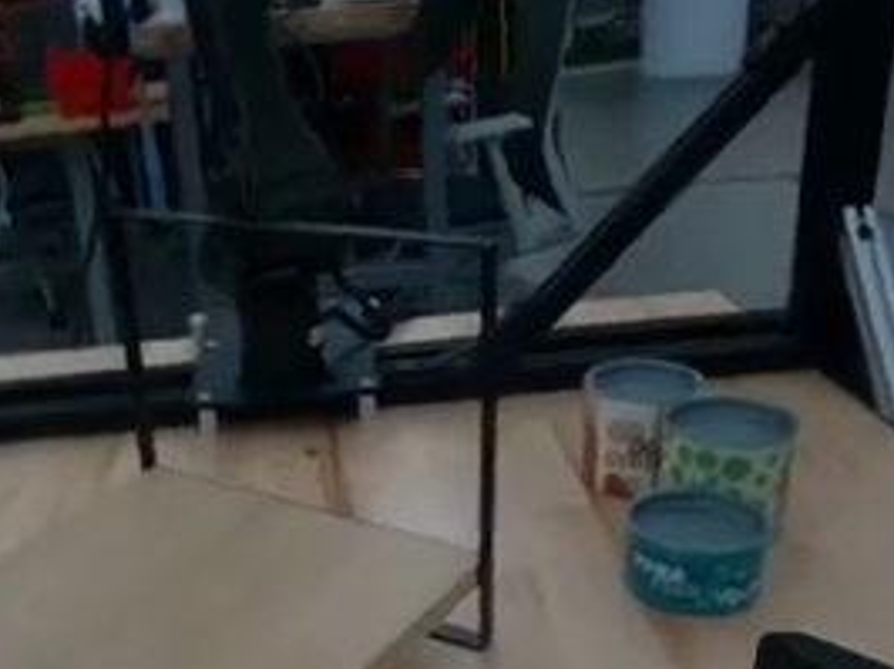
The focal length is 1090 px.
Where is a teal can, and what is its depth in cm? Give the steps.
Pixel: (697, 556)
Opposite edges: (630, 553), (764, 553)
Span in pixels = 764 - 630 = 134 px
Actual span: about 5.9 cm
Distance from the camera = focal length * actual span / span in pixels = 1090 * 5.9 / 134 = 48.0 cm
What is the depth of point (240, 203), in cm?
65.9
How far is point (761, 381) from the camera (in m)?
0.74
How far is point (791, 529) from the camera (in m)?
0.56
